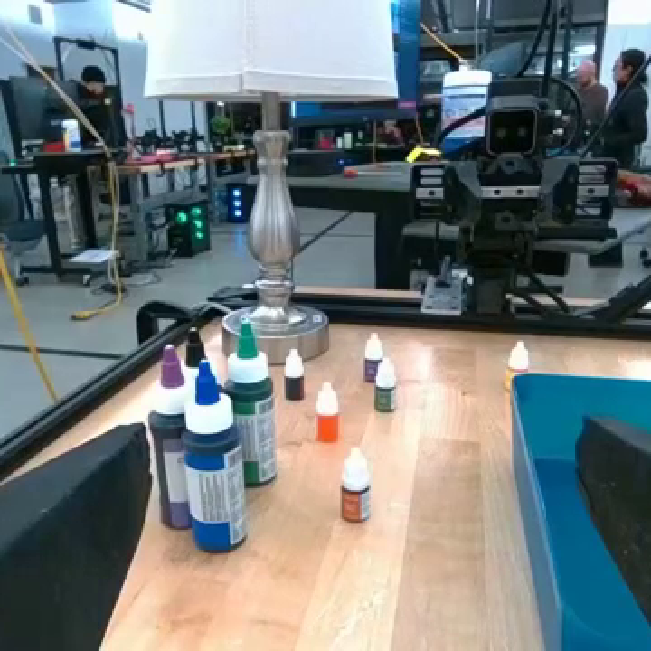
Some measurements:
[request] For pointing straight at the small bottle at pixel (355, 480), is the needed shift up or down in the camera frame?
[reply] down
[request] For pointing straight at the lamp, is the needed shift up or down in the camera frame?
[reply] up
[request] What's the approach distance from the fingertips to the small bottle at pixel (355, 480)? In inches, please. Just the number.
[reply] 9.1
